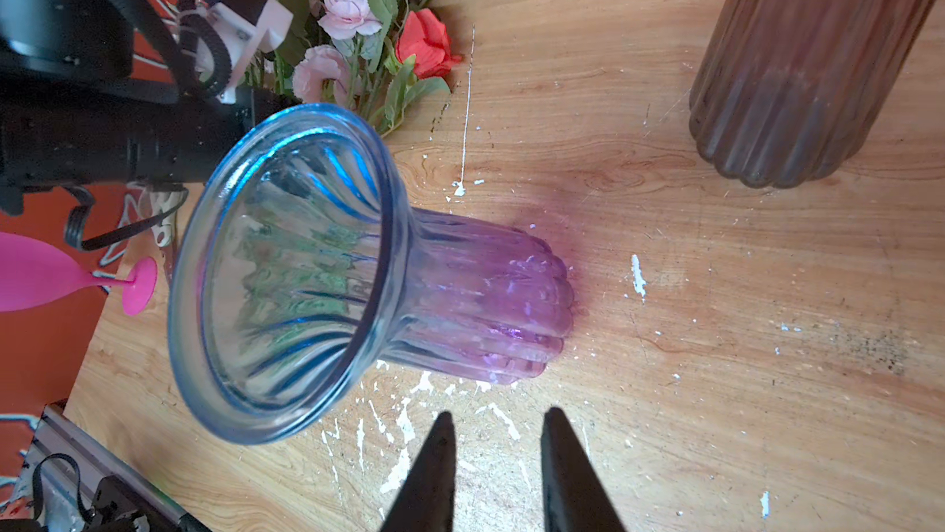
How far away is the brown vase at column 828, row 23 from the hand's fingertips? Use inches. Number only.
7.2
